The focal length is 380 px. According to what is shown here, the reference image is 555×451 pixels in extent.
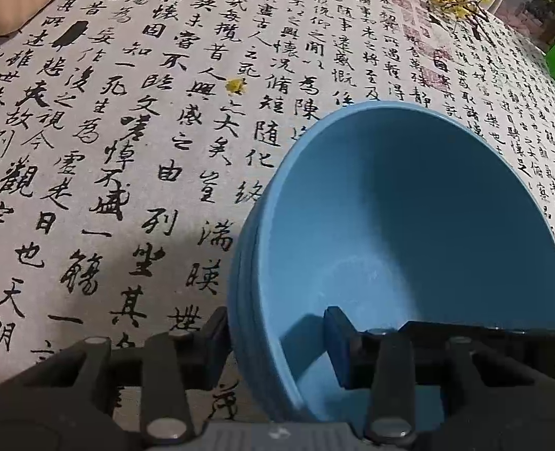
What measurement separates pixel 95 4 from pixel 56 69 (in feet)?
0.317

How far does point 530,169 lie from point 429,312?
13.07 inches

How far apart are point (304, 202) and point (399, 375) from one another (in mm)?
87

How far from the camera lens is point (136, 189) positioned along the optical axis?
0.754 feet

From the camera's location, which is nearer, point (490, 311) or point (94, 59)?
point (490, 311)

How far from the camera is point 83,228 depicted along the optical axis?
8.21 inches

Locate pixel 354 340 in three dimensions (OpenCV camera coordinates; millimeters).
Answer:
(24, 36, 113)

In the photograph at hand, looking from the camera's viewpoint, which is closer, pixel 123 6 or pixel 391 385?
pixel 391 385

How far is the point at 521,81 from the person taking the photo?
507 millimetres

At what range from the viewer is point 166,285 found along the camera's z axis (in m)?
0.212

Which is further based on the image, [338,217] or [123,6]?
[123,6]

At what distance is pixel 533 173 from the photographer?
0.390 m

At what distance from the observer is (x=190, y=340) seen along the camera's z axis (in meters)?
0.098

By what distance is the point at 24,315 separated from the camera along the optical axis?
177mm

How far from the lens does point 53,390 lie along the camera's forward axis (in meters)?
0.064

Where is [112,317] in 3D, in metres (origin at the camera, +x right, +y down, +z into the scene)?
(-0.091, 0.051, 0.194)

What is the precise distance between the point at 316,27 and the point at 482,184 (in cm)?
28.0

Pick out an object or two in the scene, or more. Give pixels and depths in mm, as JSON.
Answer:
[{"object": "calligraphy tablecloth", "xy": [104, 128], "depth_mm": 238}]
